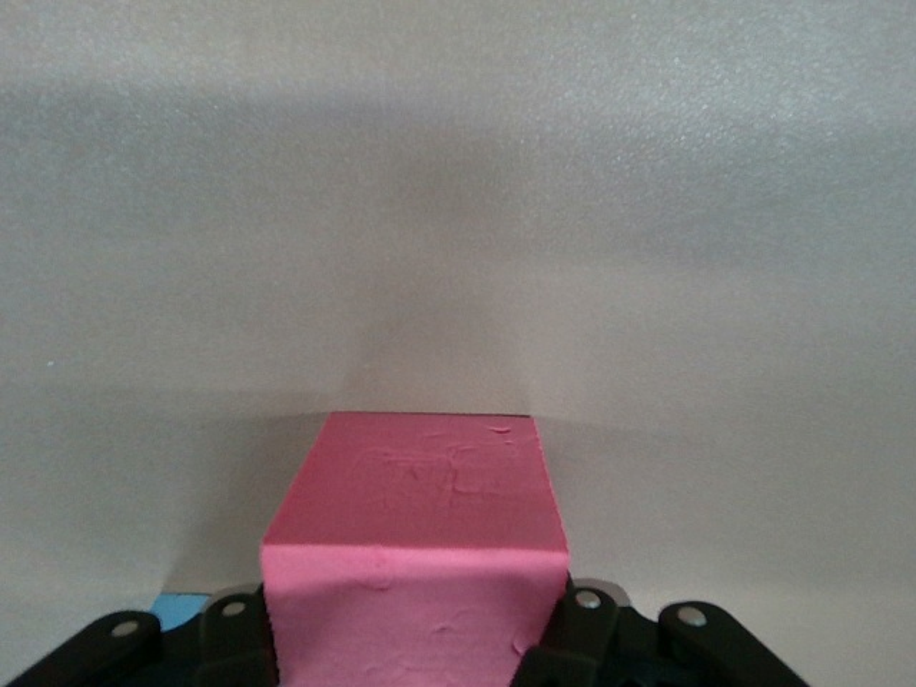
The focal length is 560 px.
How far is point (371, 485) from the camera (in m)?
0.122
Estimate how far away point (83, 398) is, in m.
0.156
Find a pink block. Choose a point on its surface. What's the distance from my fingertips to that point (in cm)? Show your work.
Where the fingertips would meet: at (425, 547), depth ≈ 16.4 cm
Pink block: at (415, 557), depth ≈ 10.3 cm
Ahead = object depth - fingertip depth = 10.3 - 16.4 = -6.1 cm
Right of the fingertips ≈ 0.2 cm
Down from the fingertips ≈ -2.0 cm
Distance = √(ahead² + right² + down²) = √((-6.1)² + 0.2² + (-2.0)²) = 6.4 cm
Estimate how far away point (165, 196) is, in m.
0.136
